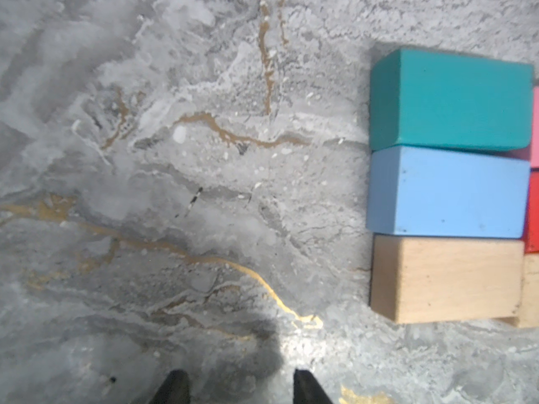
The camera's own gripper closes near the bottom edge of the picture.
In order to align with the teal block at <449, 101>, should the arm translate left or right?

right

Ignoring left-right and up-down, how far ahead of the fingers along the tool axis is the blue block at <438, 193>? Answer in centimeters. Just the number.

3.0

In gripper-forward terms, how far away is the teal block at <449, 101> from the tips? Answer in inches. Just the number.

1.7

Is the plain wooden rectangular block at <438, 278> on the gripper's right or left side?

right

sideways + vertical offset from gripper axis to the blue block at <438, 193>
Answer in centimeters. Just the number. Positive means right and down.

6.9, -5.4

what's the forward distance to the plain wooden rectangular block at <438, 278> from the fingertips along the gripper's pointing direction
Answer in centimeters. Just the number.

2.0

